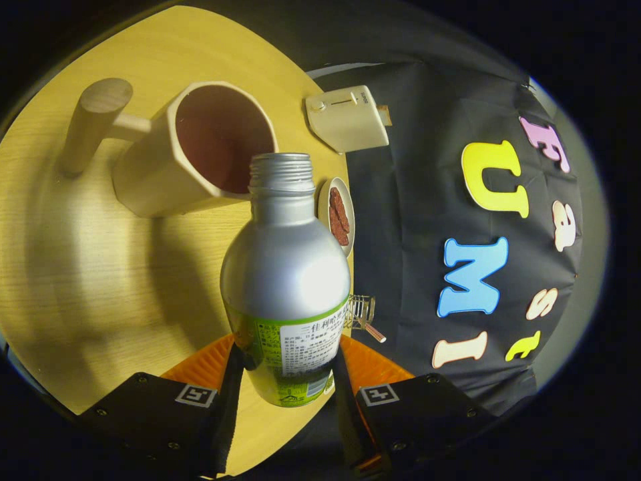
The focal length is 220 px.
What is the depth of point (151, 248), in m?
0.183
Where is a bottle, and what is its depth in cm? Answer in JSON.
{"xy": [286, 272], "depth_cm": 8.1}
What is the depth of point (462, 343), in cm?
54.3
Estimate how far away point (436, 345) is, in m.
0.593
